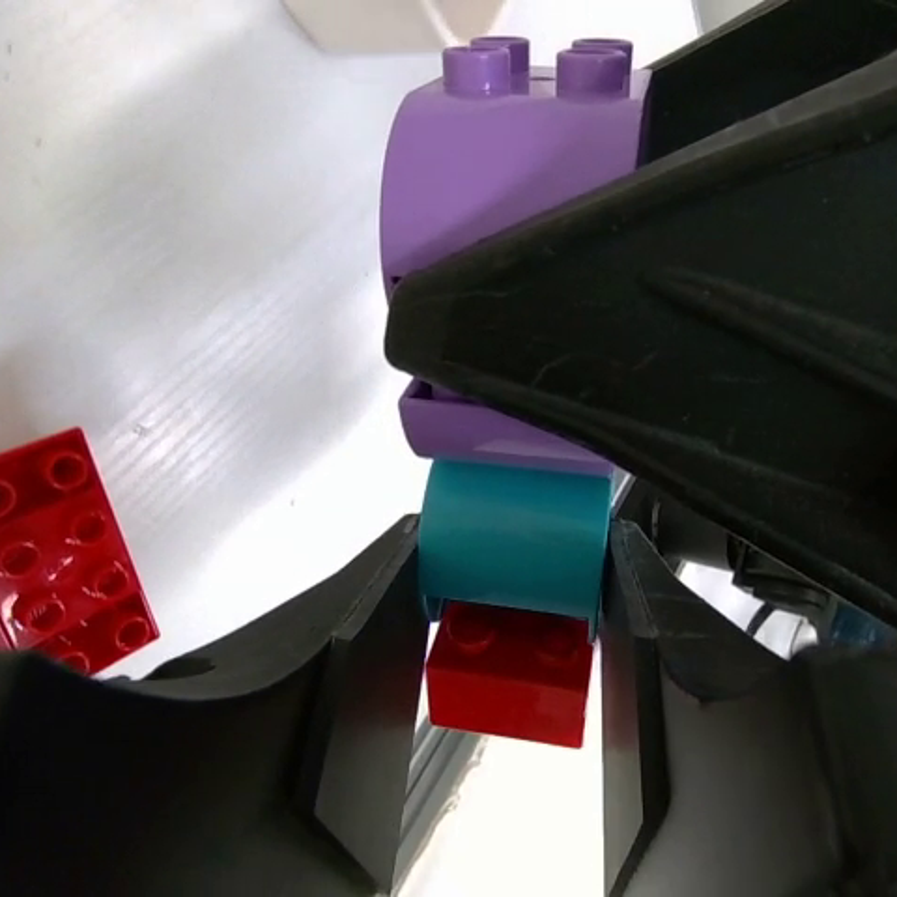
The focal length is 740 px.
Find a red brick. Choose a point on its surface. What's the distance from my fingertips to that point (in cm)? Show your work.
Where the fingertips would meet: pixel (502, 537), depth ~ 14.9 cm
Red brick: pixel (511, 677), depth ~ 13.8 cm
Forward = object depth - fingertip depth = 13.8 - 14.9 = -1.1 cm
Right of the fingertips ~ 0.2 cm
Down from the fingertips ~ 2.5 cm
Total distance = sqrt(forward**2 + right**2 + down**2) = sqrt((-1.1)**2 + 0.2**2 + 2.5**2) = 2.7 cm
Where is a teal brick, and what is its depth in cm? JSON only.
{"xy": [514, 539], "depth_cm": 12.2}
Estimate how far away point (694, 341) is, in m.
0.083
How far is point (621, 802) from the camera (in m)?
0.095
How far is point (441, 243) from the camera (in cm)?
9.9
